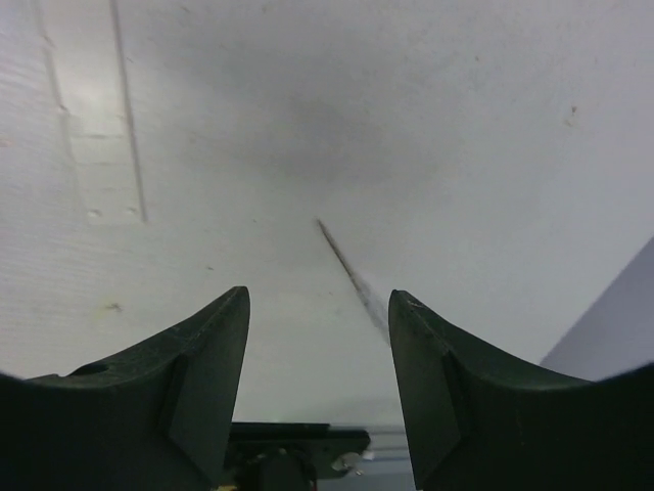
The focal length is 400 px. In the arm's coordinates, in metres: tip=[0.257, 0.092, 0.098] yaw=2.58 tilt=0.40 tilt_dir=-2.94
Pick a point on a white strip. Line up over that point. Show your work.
White strip: pixel (80, 28)
Where the gripper would land: (268, 184)
Offset right in the picture ≈ -0.071 m
Offset up in the picture ≈ 0.081 m
Picture right, in the arm's axes = (cos(yaw), sin(yaw)) = (cos(2.58), sin(2.58)) = (-0.846, 0.533)
Picture up, in the arm's axes = (-sin(yaw), cos(yaw)) = (-0.533, -0.846)
Move = offset right * picture right + offset up * picture up = -0.071 * (-0.846, 0.533) + 0.081 * (-0.533, -0.846) = (0.017, -0.106) m
Target = tip + move = (0.257, 0.092) + (0.017, -0.106) = (0.274, -0.014) m
Distance to move = sqrt(0.017^2 + (-0.106)^2) = 0.107 m
Already lined up (within 0.02 m)? 0.107 >= 0.02, so no
